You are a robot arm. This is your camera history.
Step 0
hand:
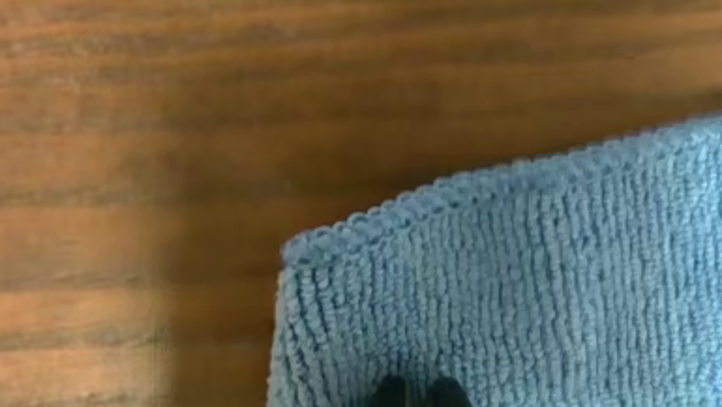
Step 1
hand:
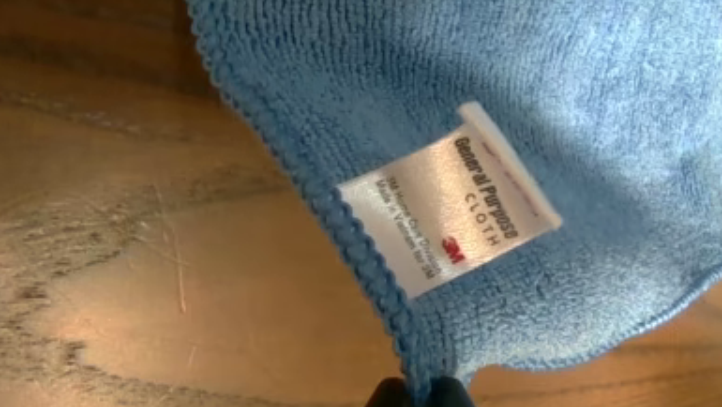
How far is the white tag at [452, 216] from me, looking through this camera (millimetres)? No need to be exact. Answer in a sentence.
That's 129 millimetres.
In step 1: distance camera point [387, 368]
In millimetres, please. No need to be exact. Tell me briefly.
Somewhere near 165 millimetres.
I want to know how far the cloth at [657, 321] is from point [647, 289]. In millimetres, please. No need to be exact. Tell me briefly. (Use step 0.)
Roughly 5 millimetres in a straight line.
